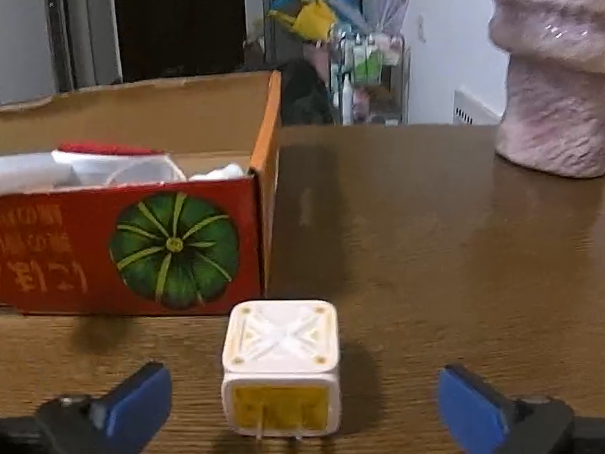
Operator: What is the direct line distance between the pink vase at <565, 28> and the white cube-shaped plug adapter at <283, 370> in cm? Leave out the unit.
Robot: 32.9
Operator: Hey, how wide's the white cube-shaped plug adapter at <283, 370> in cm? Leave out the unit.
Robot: 3.2
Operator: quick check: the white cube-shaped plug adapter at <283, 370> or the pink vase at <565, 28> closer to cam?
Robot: white cube-shaped plug adapter
